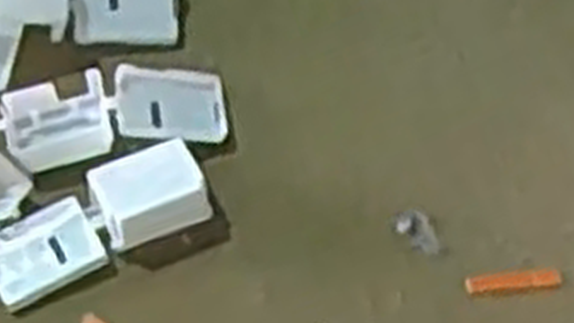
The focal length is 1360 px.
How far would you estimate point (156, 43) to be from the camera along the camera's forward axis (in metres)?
0.36

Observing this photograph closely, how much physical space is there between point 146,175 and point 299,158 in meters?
0.04

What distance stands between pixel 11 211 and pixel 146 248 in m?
0.03

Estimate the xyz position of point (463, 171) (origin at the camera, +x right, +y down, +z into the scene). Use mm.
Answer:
(43, 3, 339)

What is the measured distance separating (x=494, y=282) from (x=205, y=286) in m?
0.07

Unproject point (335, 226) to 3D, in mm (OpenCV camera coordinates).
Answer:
(12, 16, 330)

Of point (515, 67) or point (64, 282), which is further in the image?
point (515, 67)

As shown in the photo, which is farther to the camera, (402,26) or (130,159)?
(402,26)

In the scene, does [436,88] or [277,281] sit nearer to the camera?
[277,281]

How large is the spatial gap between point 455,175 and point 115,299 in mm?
89

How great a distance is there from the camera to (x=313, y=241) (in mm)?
327

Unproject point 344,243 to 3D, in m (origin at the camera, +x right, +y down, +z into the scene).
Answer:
(0.014, 0.020, 0.327)

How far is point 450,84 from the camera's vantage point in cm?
35.2

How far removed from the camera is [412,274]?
323 mm

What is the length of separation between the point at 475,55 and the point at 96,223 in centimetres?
10.8

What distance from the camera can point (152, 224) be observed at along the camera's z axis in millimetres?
319

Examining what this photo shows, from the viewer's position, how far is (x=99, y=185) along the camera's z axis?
12.59 inches

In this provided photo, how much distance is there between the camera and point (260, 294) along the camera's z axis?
0.32 m

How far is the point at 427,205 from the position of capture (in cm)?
33.4

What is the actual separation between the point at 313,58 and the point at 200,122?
0.04 m

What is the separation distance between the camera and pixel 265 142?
1.119ft
